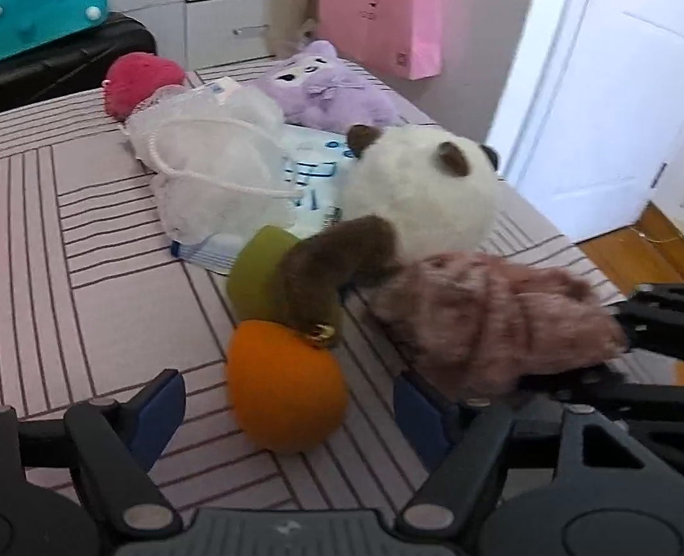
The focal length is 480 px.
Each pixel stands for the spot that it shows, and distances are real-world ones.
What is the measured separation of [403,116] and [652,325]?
0.814 ft

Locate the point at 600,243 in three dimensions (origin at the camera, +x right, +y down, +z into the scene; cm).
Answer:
(85.2, -10.6, 140.3)

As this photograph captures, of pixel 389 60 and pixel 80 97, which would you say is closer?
pixel 80 97

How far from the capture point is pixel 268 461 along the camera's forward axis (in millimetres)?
164

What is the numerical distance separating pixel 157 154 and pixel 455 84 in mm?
770

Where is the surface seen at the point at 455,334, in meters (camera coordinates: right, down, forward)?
(0.041, 0.020, 0.168)

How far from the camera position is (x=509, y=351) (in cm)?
16.4

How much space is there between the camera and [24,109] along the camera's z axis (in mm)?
292

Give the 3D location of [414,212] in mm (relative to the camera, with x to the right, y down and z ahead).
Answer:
(30, -27, 195)

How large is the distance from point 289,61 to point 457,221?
200 mm

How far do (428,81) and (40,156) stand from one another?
31.10 inches

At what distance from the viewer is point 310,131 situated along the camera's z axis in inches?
11.16

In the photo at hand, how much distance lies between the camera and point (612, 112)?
37.11 inches

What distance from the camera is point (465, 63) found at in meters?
0.790

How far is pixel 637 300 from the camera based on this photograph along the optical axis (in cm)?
19.5

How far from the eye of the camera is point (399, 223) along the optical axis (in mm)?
196

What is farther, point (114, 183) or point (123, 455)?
point (114, 183)

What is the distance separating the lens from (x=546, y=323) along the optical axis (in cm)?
16.1

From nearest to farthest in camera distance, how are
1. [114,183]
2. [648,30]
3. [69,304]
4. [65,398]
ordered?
[65,398], [69,304], [114,183], [648,30]

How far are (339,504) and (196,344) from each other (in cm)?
8.7

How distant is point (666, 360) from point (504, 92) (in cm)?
64.5

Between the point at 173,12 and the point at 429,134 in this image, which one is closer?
the point at 429,134

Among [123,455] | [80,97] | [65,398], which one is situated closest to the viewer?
[123,455]
